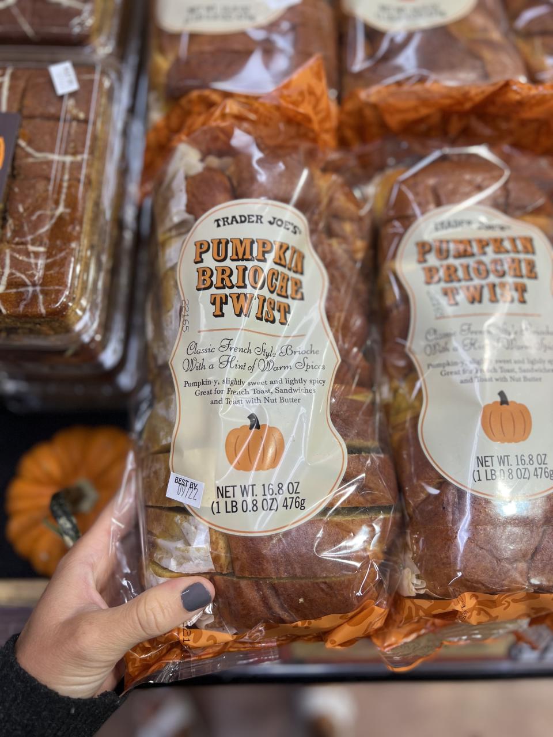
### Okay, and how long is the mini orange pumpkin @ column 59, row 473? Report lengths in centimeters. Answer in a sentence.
It measures roughly 9.1 cm.

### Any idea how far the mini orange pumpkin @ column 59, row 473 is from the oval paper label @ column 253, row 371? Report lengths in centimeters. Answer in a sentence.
It's about 17.6 cm.

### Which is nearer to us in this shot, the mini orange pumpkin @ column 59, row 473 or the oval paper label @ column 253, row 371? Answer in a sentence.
The oval paper label is in front.

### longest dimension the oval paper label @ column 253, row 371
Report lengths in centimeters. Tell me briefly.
15.0 cm end to end.

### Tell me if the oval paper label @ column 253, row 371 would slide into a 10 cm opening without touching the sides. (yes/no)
Yes

